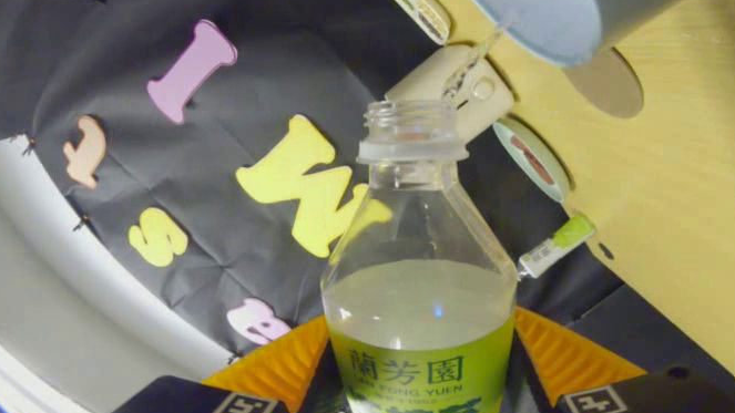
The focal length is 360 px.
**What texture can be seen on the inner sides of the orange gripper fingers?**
The orange fingers have a ridged texture.

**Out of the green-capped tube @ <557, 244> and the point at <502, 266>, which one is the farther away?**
the green-capped tube @ <557, 244>

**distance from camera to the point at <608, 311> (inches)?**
34.5 inches

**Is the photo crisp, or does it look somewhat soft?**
The photo looks somewhat soft, with fine details a little blurred.

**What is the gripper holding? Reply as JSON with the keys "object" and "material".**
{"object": "bottle", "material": "clear plastic"}

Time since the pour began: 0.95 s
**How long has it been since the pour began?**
It has been 0.95 s since the pour began.

